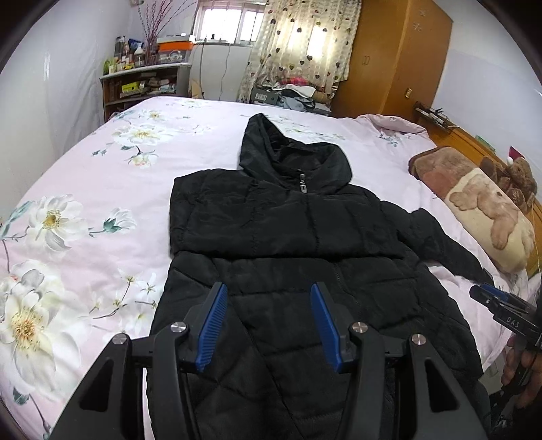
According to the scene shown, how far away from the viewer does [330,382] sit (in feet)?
0.55

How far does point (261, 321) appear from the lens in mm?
209

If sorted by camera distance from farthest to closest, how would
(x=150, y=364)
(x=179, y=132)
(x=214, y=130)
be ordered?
(x=214, y=130) → (x=179, y=132) → (x=150, y=364)

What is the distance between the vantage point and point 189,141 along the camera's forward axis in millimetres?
517

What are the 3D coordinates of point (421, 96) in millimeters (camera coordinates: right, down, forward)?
(1235, -1086, 1041)

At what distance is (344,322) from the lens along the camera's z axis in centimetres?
7.9

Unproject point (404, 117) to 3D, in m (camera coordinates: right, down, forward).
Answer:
(1.084, -0.906, 1.189)

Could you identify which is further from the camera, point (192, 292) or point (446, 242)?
point (446, 242)

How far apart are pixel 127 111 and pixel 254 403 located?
972mm

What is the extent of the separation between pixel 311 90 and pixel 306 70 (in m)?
0.34

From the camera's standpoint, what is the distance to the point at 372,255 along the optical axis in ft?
1.05

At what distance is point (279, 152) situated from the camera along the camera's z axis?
0.46 m

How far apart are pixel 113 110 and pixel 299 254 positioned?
6.255ft

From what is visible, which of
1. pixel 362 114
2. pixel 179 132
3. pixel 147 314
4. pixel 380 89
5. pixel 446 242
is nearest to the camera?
pixel 147 314

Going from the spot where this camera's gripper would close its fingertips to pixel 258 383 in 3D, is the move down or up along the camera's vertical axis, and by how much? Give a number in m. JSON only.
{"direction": "down", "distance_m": 0.112}

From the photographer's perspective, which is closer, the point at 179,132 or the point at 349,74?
the point at 179,132

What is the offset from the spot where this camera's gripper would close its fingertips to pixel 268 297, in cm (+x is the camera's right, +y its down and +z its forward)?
(0.2, 4.1, 10.2)

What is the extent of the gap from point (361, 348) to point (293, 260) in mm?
216

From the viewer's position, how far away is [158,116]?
62.2cm

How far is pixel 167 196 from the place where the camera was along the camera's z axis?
35.3cm

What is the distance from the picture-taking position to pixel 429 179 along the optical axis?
704 mm

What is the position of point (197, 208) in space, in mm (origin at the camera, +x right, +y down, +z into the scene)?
(-101, -35, 291)

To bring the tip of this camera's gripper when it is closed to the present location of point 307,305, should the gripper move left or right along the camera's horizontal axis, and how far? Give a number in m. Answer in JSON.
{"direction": "right", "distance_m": 0.047}

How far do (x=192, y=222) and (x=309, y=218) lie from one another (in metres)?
0.18

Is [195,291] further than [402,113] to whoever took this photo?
No

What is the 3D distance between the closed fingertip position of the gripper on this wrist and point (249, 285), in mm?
114

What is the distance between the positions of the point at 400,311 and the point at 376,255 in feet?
0.37
